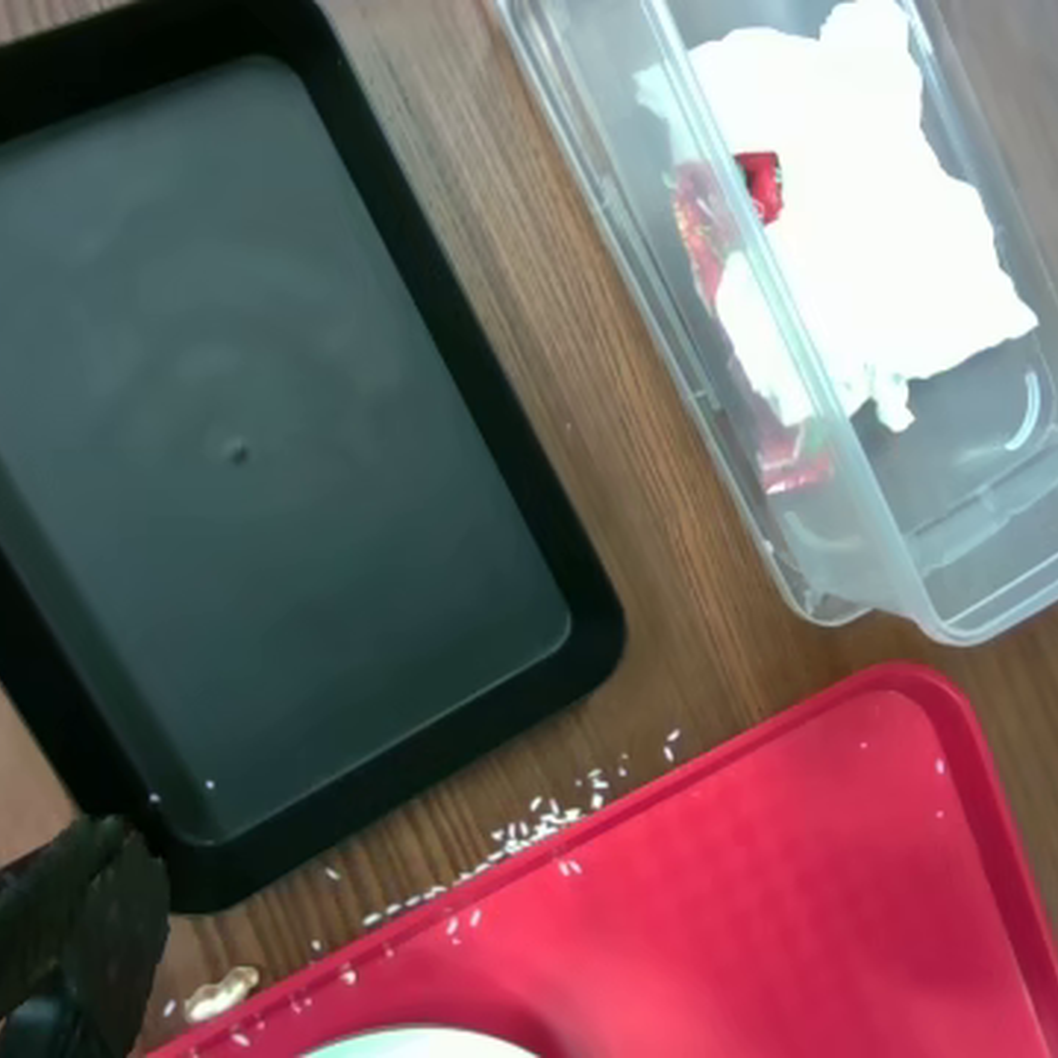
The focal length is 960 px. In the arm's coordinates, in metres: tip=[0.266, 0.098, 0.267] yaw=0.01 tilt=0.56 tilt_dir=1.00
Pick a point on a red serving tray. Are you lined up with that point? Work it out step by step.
Red serving tray: at (789, 912)
Spot straight below the gripper: (376, 622)
Offset right in the picture ≈ 0.176 m
Offset up in the picture ≈ -0.132 m
Picture right, in the arm's axes = (cos(yaw), sin(yaw)) = (cos(0.01), sin(0.01)) = (1.000, 0.010)
Picture up, in the arm's axes = (-sin(yaw), cos(yaw)) = (-0.010, 1.000)
Move = offset right * picture right + offset up * picture up = 0.176 * (1.000, 0.010) + (-0.132) * (-0.010, 1.000) = (0.177, -0.130) m
New position = tip + move = (0.266, 0.098) + (0.177, -0.130) = (0.443, -0.032) m
Length of the move = sqrt(0.177^2 + (-0.130)^2) = 0.220 m
Lined up (within 0.02 m)? 0.220 >= 0.02, so no
